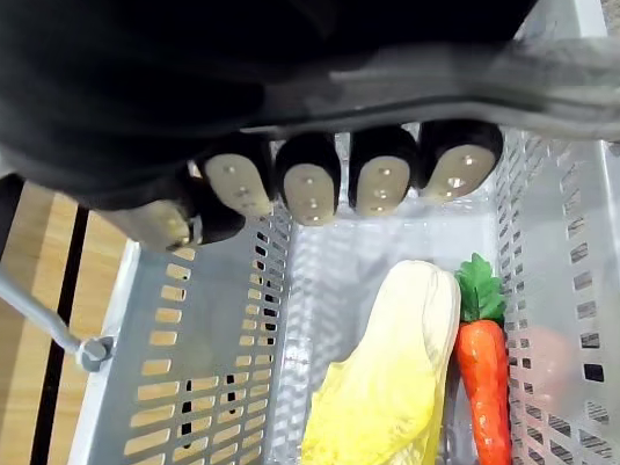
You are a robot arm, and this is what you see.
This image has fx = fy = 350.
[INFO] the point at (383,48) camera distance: 0.062 m.
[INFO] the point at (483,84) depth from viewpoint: 0.066 m.
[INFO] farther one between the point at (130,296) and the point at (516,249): The point at (516,249).
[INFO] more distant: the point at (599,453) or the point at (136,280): The point at (136,280).
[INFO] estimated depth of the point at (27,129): 0.055 m.
